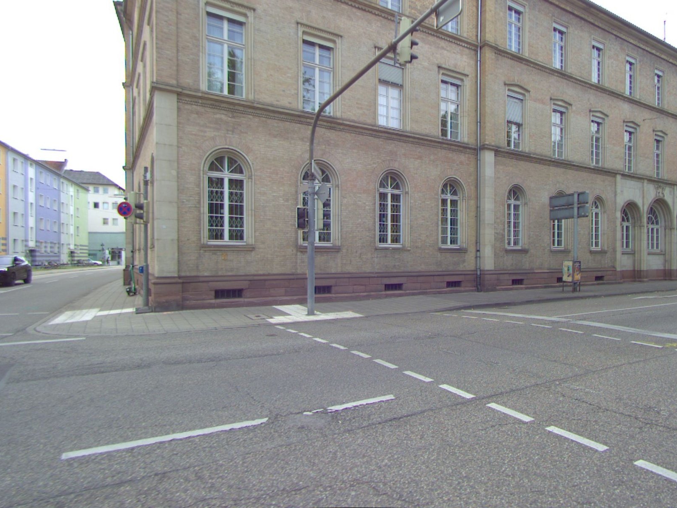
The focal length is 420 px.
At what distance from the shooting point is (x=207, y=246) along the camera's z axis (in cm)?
1237

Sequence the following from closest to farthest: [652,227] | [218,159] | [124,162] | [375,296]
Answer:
[218,159]
[375,296]
[124,162]
[652,227]

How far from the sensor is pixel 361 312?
1187 centimetres

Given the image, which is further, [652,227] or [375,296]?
[652,227]

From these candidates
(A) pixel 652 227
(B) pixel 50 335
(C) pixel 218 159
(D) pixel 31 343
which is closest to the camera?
(D) pixel 31 343

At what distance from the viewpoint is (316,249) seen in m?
14.0

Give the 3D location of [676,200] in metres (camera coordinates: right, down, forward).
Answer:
(21.86, -3.31, 25.84)

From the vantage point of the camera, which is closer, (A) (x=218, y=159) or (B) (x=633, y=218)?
(A) (x=218, y=159)

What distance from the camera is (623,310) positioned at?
35.8 ft

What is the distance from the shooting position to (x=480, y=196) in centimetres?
1738

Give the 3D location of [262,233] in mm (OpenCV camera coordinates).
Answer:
(-2354, -620, 13150)

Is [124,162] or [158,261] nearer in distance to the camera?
[158,261]

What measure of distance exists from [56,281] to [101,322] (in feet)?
62.7

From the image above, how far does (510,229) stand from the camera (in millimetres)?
18753

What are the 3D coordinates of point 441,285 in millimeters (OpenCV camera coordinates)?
(4184, 1206, 16588)

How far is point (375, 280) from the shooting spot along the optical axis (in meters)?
15.1

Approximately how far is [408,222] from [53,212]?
5807 cm

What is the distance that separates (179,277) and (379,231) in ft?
23.4

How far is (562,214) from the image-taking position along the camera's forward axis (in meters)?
18.2

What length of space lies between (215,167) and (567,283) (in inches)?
665

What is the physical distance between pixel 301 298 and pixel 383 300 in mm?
2719

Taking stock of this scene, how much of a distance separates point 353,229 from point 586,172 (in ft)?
46.7

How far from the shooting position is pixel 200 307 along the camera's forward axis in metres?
12.1
